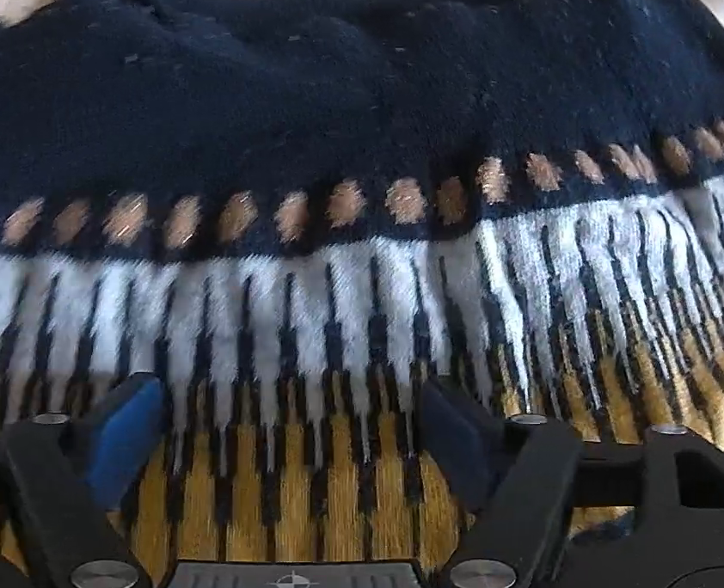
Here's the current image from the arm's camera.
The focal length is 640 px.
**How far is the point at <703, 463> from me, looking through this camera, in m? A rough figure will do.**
0.08

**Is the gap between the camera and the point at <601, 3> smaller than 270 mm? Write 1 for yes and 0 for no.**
1

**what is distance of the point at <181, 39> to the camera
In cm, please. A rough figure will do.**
17

